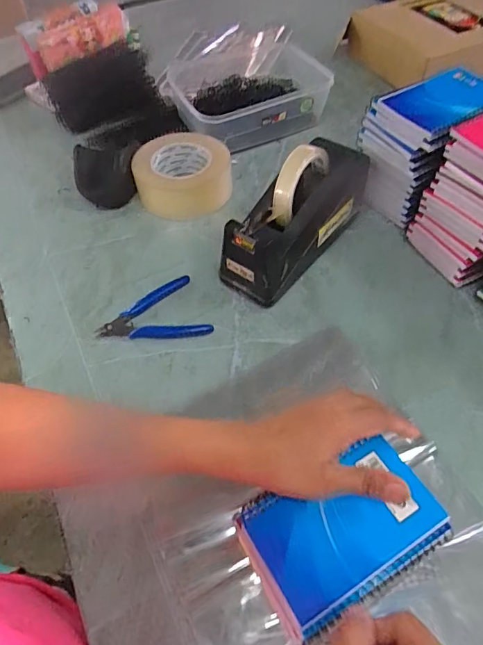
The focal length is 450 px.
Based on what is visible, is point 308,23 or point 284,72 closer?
point 284,72

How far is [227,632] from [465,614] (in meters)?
0.179

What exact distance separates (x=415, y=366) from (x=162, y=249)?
336mm

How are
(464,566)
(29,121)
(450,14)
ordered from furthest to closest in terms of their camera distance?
(450,14), (29,121), (464,566)

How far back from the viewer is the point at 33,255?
1.927ft

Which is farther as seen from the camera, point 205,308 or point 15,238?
point 15,238

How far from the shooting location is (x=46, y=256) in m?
0.582

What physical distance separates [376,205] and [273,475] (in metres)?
0.436

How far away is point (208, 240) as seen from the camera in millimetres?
577

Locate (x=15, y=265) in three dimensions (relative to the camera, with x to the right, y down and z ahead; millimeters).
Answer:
(-291, -73, 576)

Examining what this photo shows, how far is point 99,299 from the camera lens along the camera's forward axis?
532 mm

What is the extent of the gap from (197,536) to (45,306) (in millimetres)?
319

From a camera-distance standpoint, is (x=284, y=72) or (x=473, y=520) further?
(x=284, y=72)

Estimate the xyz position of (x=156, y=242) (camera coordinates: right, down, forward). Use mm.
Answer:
(-112, -105, 592)

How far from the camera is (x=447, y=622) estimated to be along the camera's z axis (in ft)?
1.091

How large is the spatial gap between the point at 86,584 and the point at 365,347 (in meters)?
0.333

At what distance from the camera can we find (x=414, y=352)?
1.562 ft

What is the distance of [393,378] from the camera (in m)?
0.459

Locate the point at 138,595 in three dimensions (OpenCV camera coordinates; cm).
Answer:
(-8.1, 21.5, 35.4)

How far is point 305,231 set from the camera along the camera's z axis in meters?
0.500

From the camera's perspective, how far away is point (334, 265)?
1.823 feet

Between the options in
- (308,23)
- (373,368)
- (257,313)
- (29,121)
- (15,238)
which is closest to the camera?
(373,368)

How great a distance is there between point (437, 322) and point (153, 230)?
376 millimetres
